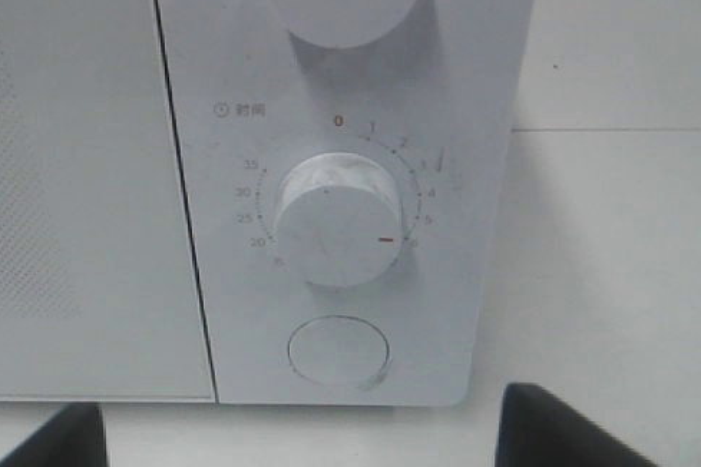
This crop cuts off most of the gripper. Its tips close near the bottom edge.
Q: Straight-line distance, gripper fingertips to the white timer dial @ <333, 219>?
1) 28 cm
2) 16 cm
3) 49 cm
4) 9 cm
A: 4
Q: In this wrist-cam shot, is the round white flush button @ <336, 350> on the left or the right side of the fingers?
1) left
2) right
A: 2
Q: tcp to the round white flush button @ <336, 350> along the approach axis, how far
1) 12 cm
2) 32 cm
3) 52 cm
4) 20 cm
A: 1
